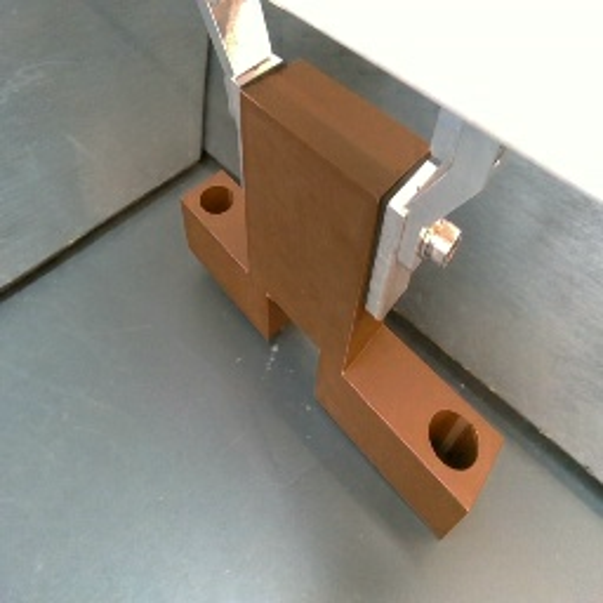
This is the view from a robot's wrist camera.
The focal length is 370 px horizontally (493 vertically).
Which sits in front relative to the camera, the surface at (288, 399) or the surface at (425, 566)? surface at (425, 566)
Measure the straight-line distance from the surface at (425, 566) to the surface at (126, 305). Use cm. Roughly is fine. Leave out the unit. 19
How far is the surface at (142, 568) located from the surface at (279, 203) in cm? Roughly is fine. Leave out the unit. 12
i need the depth for the surface at (126, 305)
Use cm. Roughly is fine. Leave out the unit. 22
